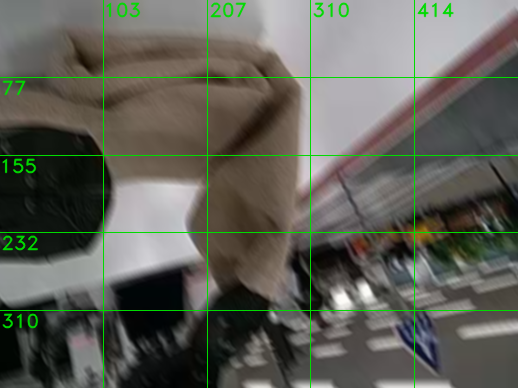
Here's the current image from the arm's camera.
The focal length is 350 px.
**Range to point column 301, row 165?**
Roughly 62 cm.

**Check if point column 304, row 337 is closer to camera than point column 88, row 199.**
No.

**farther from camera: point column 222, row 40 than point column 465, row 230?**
No.

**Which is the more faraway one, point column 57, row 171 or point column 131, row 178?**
Point column 131, row 178.

